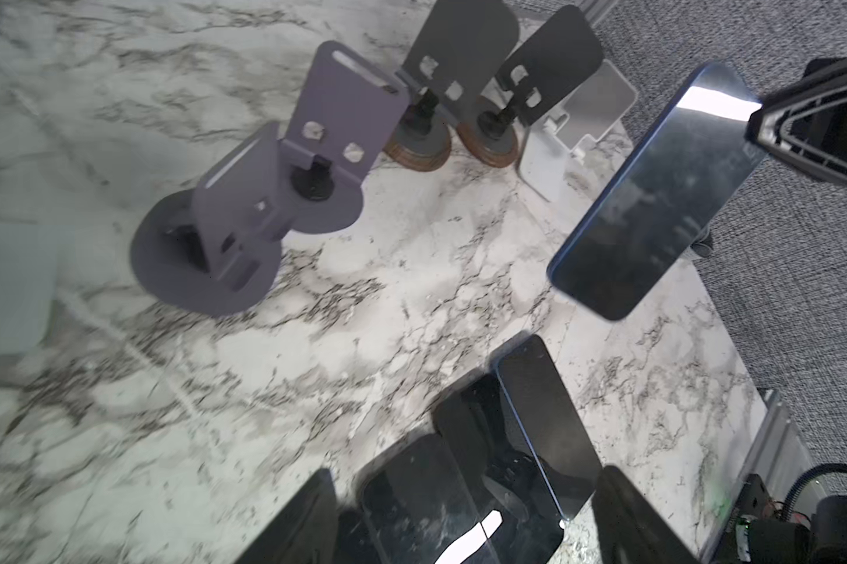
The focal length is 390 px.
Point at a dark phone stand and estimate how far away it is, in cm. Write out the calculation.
Pixel: (469, 31)
Edges: (409, 52), (480, 91)
Size in the image = sqrt((480 - 409)^2 + (91 - 52)^2) = 81 px
Actual size: about 7.0 cm
Depth = focal length * actual size / size in the image = 390 * 7.0 / 81 = 33.7 cm
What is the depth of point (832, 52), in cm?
54.2
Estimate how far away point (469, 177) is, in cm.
43.0
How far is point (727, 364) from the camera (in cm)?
61.3
